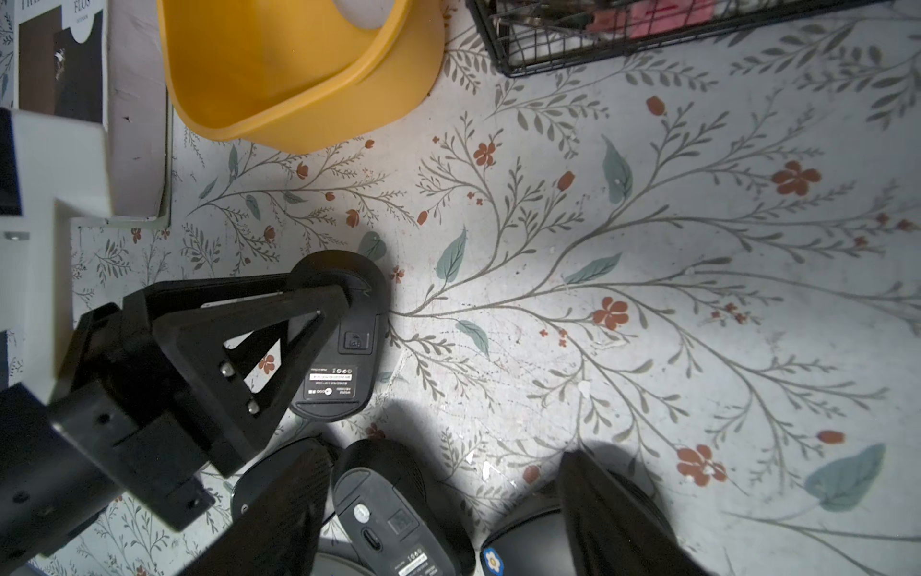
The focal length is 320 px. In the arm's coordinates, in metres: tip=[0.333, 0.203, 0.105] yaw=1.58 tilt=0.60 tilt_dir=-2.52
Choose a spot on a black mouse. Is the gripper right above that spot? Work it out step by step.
Black mouse: at (343, 368)
Where the gripper would land: (510, 379)
Offset right in the picture ≈ -0.094 m
Offset up in the picture ≈ 0.003 m
Picture right, in the arm's axes = (cos(yaw), sin(yaw)) = (cos(1.58), sin(1.58)) = (-0.009, 1.000)
Picture up, in the arm's axes = (-sin(yaw), cos(yaw)) = (-1.000, -0.009)
Move = offset right · picture right + offset up · picture up = -0.094 · (-0.009, 1.000) + 0.003 · (-1.000, -0.009) = (-0.002, -0.094) m
Goal = tip + move = (0.333, 0.203) + (-0.002, -0.094) = (0.331, 0.109) m
Length of the move = √((-0.002)² + (-0.094)²) = 0.094 m
Lined up (within 0.02 m)? 0.094 ≥ 0.02, so no
